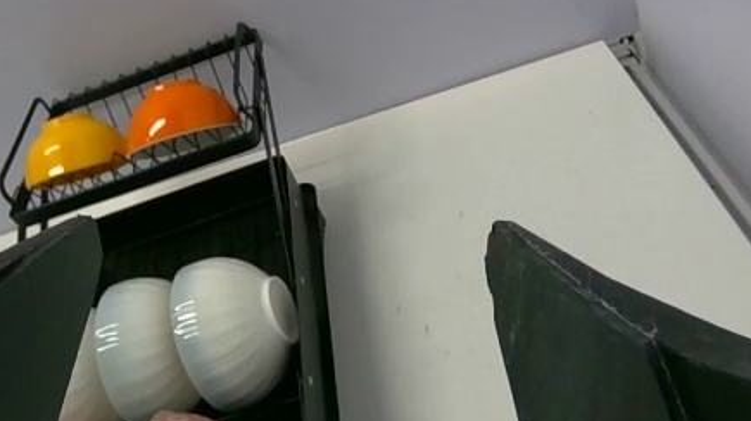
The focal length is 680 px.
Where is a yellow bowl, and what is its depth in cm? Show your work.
Pixel: (78, 147)
Edge pixels: (27, 158), (121, 135)
Span in the image = sqrt((121 - 27)^2 + (158 - 135)^2) = 97 px
True span: about 9.5 cm
Distance = focal length * true span / span in the image = 680 * 9.5 / 97 = 66.6 cm
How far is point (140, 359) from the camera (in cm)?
49.1
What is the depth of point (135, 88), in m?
0.804
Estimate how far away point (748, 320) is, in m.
0.496
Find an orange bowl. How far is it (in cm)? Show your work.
Pixel: (178, 107)
Edge pixels: (132, 123), (224, 97)
Span in the image = sqrt((224 - 132)^2 + (123 - 97)^2) = 96 px
True span: about 9.2 cm
Distance = focal length * true span / span in the image = 680 * 9.2 / 96 = 65.2 cm
